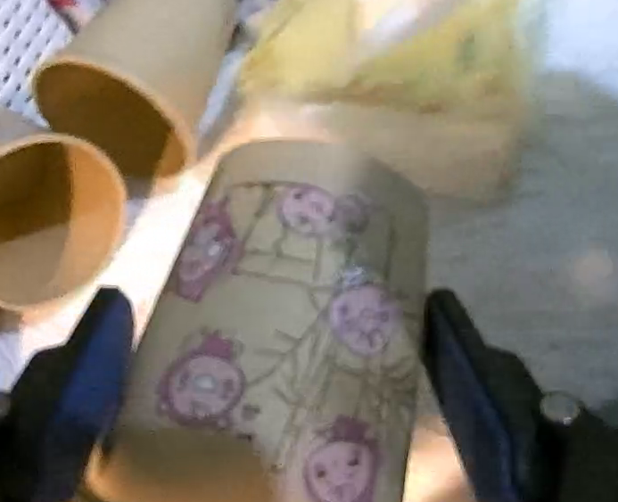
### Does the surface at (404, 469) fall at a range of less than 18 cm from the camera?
Yes.

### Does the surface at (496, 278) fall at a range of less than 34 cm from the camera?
Yes.

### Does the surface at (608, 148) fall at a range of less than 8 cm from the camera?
No.

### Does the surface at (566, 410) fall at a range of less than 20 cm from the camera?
Yes.

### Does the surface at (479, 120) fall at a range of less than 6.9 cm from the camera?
No.

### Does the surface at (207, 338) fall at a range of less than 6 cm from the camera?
No.

